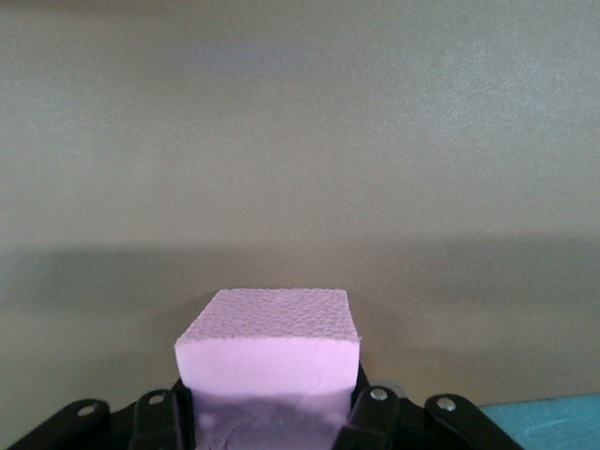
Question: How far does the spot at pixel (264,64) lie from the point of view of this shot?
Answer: approx. 6.4 in

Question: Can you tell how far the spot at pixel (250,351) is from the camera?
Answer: approx. 4.5 in

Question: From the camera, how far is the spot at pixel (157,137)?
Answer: approx. 6.7 in

